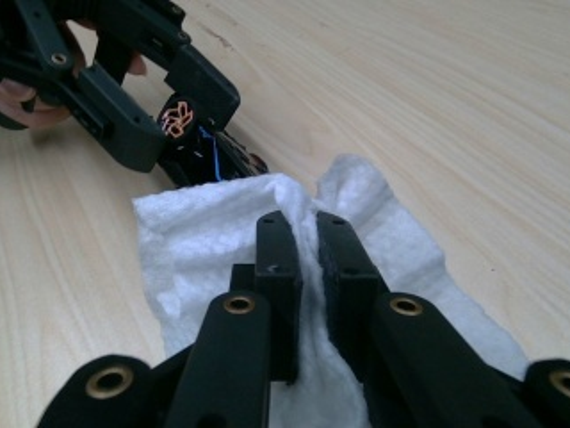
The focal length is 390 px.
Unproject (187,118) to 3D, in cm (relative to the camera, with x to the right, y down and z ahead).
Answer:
(-4.6, -4.5, 17.9)

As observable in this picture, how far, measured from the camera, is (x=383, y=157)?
0.757 ft

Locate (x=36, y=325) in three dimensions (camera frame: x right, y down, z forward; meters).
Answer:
(-0.116, 0.052, 0.173)

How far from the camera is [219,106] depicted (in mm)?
186

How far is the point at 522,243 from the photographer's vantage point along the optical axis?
191 millimetres

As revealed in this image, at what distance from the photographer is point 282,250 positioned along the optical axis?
7.7 cm

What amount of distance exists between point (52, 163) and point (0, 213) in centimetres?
4.4

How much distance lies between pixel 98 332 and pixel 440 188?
18.7 centimetres

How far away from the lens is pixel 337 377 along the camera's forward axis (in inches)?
2.96

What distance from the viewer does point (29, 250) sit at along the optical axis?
0.653ft

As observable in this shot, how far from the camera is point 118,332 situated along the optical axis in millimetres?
170

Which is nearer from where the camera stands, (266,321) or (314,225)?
(266,321)

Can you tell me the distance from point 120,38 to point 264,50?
5.88 inches

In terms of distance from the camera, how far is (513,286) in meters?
0.177

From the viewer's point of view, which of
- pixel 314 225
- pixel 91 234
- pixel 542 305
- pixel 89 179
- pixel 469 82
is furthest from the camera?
pixel 469 82

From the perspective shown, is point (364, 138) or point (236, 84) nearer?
point (364, 138)

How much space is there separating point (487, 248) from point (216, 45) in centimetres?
25.7

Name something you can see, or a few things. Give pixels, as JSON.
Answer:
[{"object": "white wipe", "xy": [196, 241]}]
